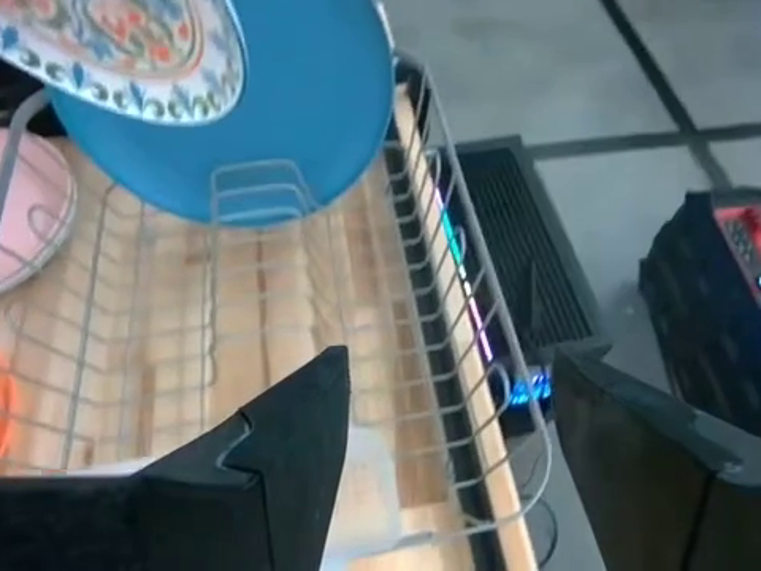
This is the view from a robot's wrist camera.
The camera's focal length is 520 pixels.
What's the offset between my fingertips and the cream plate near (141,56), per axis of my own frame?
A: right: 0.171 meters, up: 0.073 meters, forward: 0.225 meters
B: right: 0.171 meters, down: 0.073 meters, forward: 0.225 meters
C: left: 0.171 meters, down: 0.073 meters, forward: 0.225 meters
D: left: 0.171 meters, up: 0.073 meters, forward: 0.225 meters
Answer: D
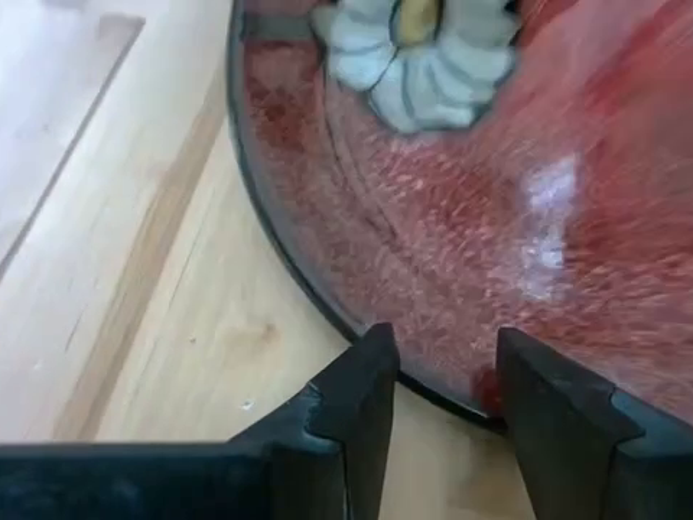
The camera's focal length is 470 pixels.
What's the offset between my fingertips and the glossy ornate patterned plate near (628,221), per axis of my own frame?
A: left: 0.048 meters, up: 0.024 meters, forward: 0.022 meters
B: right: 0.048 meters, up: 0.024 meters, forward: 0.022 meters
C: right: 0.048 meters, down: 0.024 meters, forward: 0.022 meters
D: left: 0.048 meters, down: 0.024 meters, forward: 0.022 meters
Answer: B
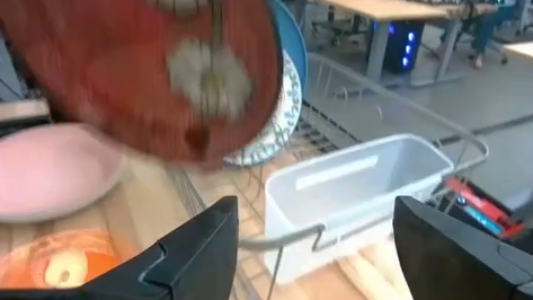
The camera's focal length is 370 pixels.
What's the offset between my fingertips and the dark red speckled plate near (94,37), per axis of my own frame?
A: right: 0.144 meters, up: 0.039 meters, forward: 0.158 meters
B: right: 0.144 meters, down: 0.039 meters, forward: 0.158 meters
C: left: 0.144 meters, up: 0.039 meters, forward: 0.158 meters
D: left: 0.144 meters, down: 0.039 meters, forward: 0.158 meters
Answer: C
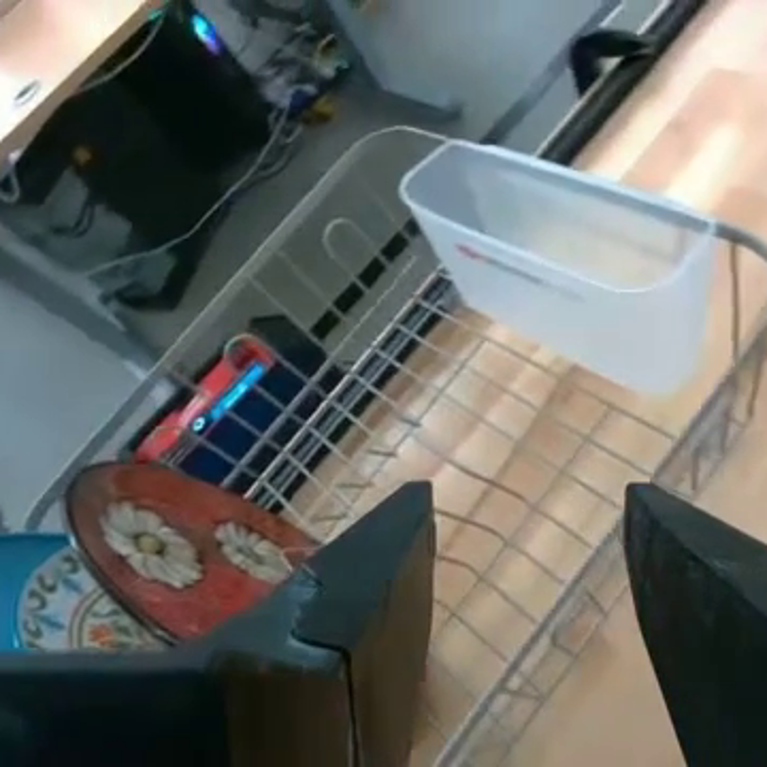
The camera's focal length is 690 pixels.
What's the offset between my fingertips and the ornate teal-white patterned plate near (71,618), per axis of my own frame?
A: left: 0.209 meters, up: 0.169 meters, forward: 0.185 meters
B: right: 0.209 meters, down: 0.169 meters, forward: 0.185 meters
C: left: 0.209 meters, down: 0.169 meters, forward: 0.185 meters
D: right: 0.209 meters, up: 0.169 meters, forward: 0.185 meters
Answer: C
